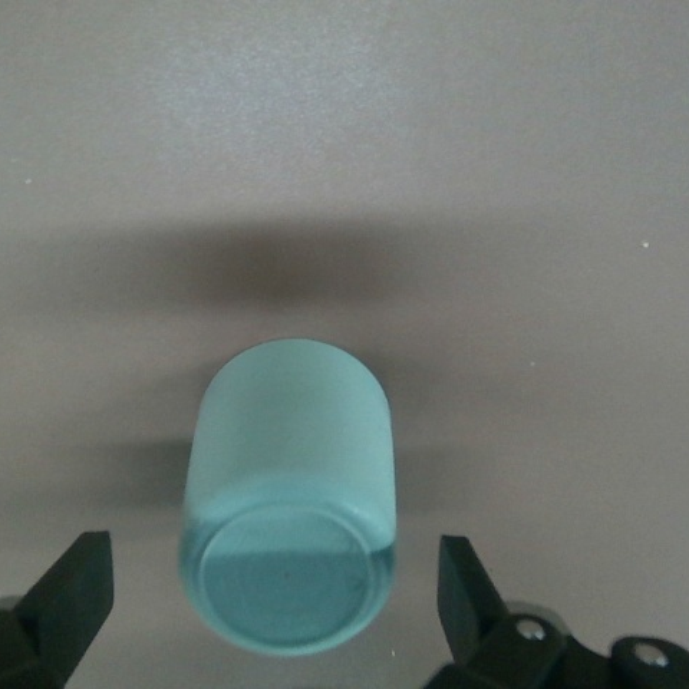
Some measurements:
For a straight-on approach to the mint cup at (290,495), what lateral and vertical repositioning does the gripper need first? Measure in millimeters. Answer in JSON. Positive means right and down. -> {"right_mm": 4, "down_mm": -27}
